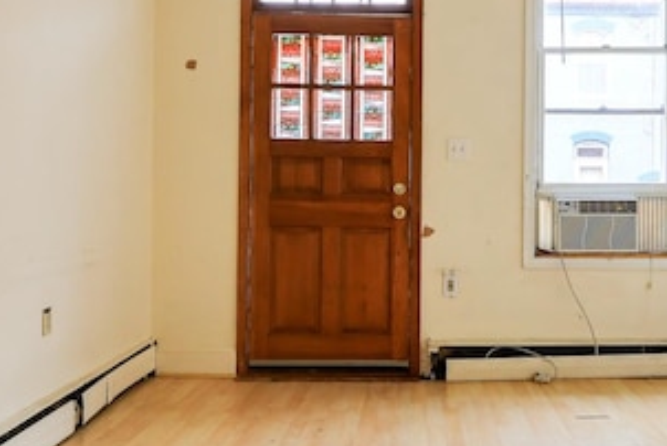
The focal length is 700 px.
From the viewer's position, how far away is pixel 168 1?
13.1ft

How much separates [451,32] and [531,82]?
0.54 meters

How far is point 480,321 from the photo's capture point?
13.0 ft

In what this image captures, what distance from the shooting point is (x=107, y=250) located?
11.4ft

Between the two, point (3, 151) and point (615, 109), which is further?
point (615, 109)

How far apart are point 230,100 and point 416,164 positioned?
43.7 inches

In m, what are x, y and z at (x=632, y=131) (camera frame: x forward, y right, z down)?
(3.88, 1.74, -0.53)

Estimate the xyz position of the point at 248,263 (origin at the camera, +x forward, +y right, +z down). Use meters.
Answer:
(4.02, -0.47, 0.22)

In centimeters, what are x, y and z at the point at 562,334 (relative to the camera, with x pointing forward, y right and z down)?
(391, 131, 63)

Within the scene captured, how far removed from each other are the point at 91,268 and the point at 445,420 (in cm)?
176

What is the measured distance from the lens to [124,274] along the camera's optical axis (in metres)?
3.70

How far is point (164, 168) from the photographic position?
4050mm

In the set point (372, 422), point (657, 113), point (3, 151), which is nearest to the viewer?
point (3, 151)

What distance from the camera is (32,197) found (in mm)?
2757

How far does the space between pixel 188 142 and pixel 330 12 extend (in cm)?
110

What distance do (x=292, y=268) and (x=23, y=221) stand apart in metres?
1.62

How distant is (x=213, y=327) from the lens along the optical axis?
406cm

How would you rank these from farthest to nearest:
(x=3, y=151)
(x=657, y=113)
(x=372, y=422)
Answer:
(x=657, y=113) → (x=372, y=422) → (x=3, y=151)

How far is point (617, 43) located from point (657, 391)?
1953mm

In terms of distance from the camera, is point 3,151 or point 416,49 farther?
point 416,49

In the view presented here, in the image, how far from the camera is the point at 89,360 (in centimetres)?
333

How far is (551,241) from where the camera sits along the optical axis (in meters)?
3.94
